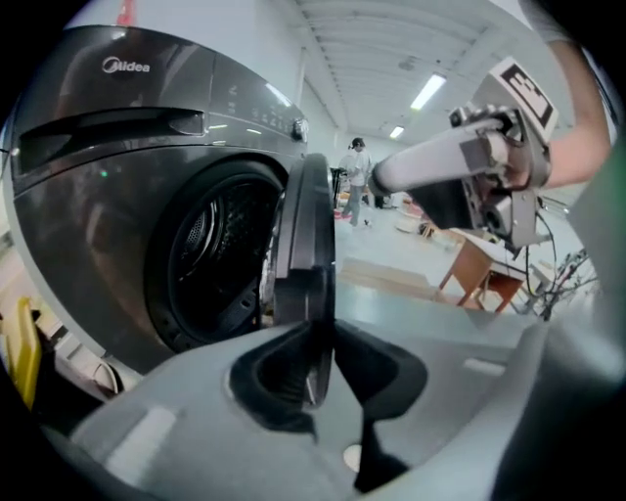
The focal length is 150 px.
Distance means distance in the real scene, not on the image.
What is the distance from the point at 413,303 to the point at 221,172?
114.3 centimetres

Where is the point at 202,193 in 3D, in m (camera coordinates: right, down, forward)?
(-0.149, -0.074, 0.155)

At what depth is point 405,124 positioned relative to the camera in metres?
2.639

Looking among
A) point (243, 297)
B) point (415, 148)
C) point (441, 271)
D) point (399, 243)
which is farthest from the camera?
point (399, 243)

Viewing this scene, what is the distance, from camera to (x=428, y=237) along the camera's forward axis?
9.429 feet

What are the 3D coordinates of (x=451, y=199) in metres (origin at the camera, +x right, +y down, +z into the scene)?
(0.129, -0.050, 0.109)

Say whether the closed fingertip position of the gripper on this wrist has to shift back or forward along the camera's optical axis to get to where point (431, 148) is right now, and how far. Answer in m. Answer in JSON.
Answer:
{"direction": "back", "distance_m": 0.034}

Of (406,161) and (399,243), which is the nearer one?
(406,161)

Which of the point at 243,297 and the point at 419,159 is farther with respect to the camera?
the point at 243,297

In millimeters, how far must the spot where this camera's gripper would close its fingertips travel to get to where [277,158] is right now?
314

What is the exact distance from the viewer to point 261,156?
230 millimetres

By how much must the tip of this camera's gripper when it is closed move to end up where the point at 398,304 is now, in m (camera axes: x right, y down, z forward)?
(0.510, 0.297, 0.738)

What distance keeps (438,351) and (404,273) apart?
99.4 cm

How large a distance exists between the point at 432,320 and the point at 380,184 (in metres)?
1.054

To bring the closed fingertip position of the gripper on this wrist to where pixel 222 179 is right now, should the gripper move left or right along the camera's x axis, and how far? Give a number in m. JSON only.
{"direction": "left", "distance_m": 0.143}

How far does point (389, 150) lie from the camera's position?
371.5 cm

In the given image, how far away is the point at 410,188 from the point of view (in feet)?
0.329

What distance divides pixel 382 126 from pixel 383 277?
4255mm

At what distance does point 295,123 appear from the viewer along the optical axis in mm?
303

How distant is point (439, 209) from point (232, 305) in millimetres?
494

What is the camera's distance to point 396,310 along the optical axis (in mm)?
805

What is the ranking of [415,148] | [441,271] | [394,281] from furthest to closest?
[441,271] > [394,281] > [415,148]

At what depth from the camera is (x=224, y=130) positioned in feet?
0.470

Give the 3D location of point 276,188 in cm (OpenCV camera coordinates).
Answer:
(-9.5, -14.1, 31.2)

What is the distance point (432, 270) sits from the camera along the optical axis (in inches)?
66.81

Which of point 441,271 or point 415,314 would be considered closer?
point 415,314

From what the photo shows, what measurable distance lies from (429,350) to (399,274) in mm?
945
